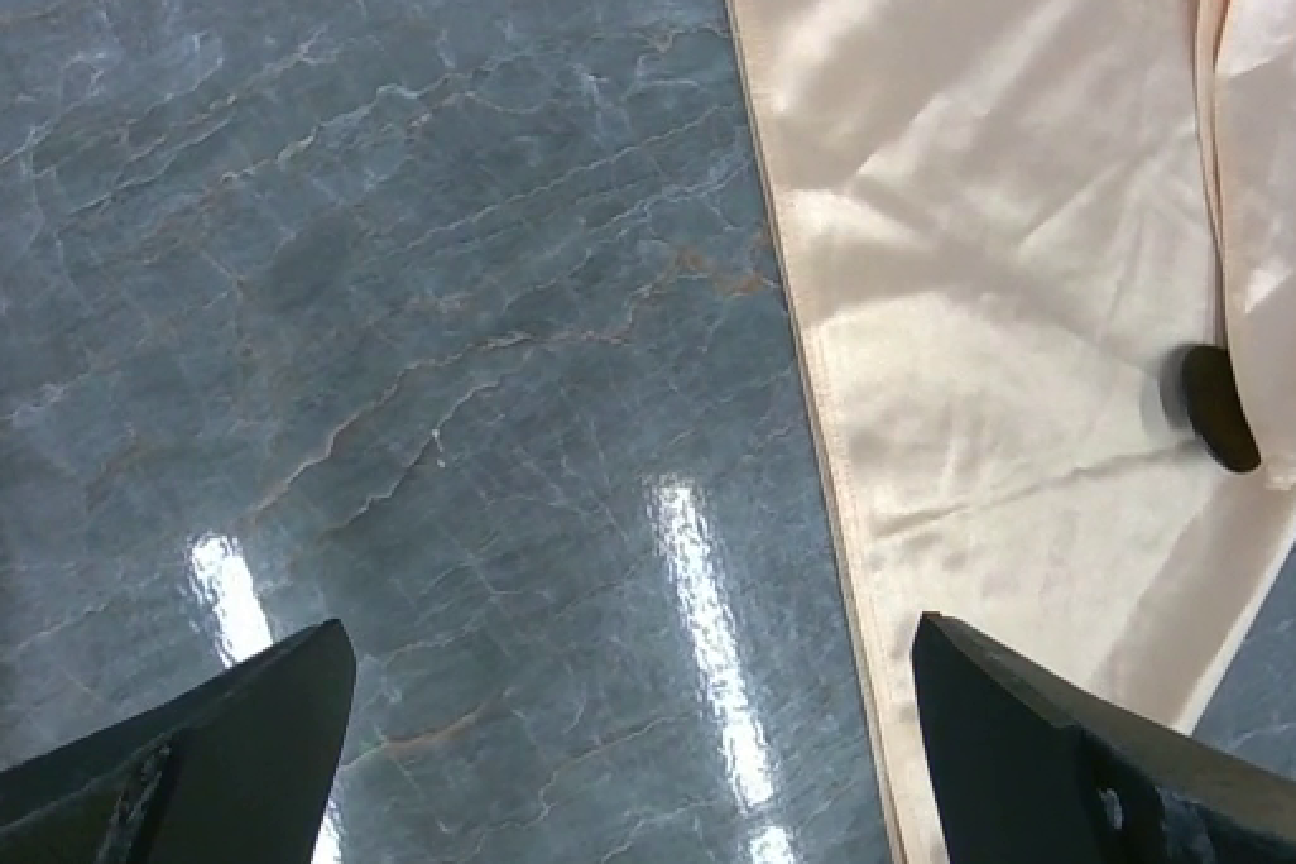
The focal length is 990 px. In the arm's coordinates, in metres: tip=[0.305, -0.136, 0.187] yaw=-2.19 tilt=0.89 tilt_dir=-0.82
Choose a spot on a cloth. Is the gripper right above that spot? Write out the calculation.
Cloth: pixel (1021, 112)
Going straight down, the gripper lands at: (506, 574)
Error right in the image: about 0.187 m
Error up in the image: about 0.164 m
Image right, in the arm's axes = (cos(yaw), sin(yaw)) = (cos(-2.19), sin(-2.19)) = (-0.580, -0.814)
Image up, in the arm's axes = (-sin(yaw), cos(yaw)) = (0.814, -0.580)
Move = error right * image right + error up * image up = 0.187 * (-0.580, -0.814) + 0.164 * (0.814, -0.580) = (0.025, -0.247) m
New position = tip + move = (0.305, -0.136) + (0.025, -0.247) = (0.330, -0.383) m
Length of the move = sqrt(0.025^2 + (-0.247)^2) = 0.248 m
Lined up (within 0.02 m)? 0.248 >= 0.02, so no
